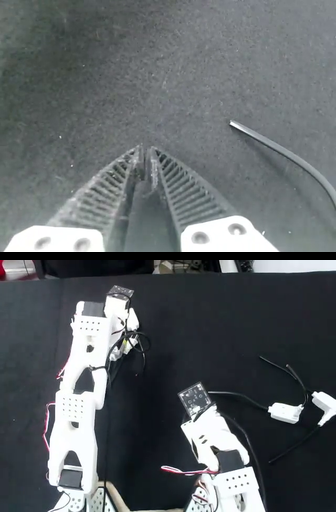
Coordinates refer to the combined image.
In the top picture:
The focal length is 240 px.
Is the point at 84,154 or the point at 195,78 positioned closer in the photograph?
the point at 84,154

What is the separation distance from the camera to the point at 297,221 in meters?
0.158

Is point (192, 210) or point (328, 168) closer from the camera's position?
point (192, 210)

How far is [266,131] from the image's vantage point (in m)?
0.169

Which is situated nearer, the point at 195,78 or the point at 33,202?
the point at 33,202

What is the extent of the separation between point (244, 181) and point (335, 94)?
0.356 feet

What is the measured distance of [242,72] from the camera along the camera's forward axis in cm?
17.7

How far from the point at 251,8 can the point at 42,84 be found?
0.167m

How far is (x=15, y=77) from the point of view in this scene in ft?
0.471

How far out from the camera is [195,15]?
18.1 centimetres

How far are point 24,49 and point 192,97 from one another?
0.110 meters

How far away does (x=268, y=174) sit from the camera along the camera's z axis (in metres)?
0.162

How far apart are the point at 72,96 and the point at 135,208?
0.252 feet

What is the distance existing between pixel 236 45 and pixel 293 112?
65 mm

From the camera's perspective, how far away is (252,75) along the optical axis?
178 mm

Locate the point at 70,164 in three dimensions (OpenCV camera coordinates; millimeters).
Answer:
(-54, 24, 138)

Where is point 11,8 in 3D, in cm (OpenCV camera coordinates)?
(-9.9, -7.4, 15.4)

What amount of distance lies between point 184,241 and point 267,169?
10.8cm

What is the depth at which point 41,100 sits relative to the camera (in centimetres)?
14.3

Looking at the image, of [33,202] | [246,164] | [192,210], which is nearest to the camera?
[192,210]

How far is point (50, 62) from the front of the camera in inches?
5.90

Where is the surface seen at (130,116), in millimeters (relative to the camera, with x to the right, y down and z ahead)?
(-22, -4, 152)

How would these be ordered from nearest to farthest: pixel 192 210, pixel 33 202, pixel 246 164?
pixel 192 210 < pixel 33 202 < pixel 246 164
